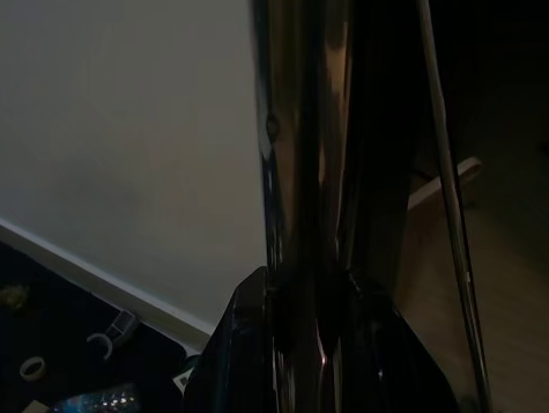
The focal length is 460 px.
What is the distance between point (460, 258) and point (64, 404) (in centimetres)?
69.9

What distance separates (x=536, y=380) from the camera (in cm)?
84.5

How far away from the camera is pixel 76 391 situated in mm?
841

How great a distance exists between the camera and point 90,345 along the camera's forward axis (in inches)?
36.00

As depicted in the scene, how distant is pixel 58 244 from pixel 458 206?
842 millimetres

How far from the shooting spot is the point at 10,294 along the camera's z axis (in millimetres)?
996

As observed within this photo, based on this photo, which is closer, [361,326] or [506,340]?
[361,326]

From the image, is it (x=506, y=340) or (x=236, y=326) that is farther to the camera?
(x=506, y=340)

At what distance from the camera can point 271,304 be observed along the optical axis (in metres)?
0.09

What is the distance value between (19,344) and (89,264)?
0.676 feet

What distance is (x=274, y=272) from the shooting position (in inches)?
3.87

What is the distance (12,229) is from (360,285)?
1.19 meters

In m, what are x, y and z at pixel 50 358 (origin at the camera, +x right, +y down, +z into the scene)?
(-0.439, 0.297, 0.895)

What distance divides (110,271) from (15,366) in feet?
0.83

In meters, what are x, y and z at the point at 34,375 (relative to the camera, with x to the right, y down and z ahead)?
(-0.456, 0.320, 0.864)

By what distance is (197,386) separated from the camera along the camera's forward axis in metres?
0.07

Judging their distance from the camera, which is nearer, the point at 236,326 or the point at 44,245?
the point at 236,326

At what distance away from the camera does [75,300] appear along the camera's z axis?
100.0 centimetres

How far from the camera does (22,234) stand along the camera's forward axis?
1.08 metres

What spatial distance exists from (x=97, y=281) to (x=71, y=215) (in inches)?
6.50

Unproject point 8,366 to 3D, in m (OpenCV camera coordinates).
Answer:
(-0.517, 0.310, 0.886)
